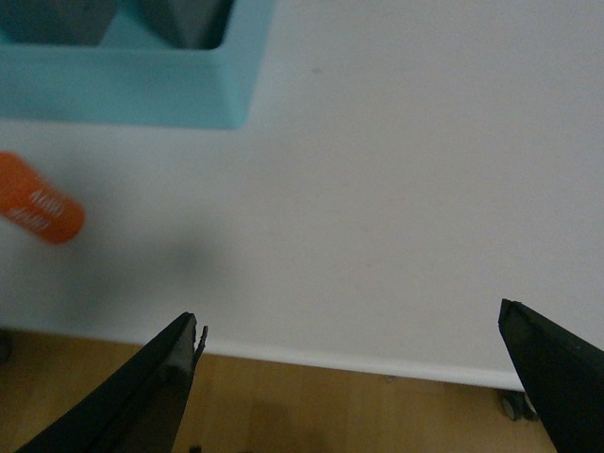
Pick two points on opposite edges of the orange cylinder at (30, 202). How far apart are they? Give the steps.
Actual size: about 4.4 cm
Edges: (14, 223), (47, 182)
Size in pixels = sqrt((47 - 14)^2 + (223 - 182)^2) = 53 px
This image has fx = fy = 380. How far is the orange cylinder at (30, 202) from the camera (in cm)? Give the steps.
Depth = focal length * actual size / size in pixels = 380 * 4.4 / 53 = 31.5 cm
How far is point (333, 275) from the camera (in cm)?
32.3
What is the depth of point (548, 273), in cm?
31.3
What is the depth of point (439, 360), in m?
0.29
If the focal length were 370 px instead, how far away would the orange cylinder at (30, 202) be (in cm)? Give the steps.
Depth = focal length * actual size / size in pixels = 370 * 4.4 / 53 = 30.7 cm
